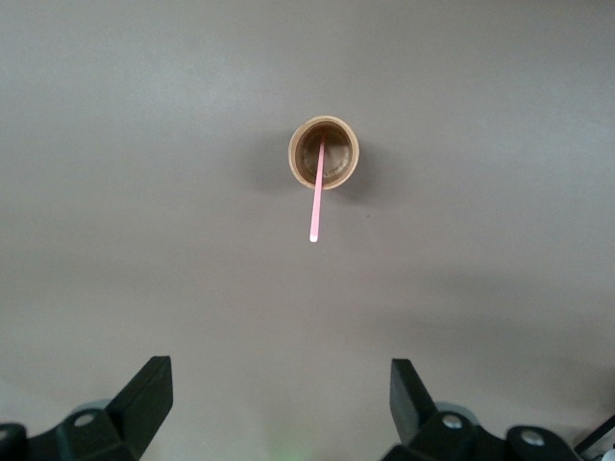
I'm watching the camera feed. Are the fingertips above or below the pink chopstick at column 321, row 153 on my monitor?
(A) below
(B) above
A
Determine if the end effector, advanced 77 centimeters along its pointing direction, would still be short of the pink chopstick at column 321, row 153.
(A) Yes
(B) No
B
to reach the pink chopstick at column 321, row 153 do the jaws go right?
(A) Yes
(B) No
A
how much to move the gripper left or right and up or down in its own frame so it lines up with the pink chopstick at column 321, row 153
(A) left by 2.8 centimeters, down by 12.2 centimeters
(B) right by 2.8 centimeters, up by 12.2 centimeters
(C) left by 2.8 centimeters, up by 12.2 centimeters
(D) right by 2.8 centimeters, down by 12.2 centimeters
B
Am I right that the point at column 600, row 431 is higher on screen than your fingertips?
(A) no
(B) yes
A
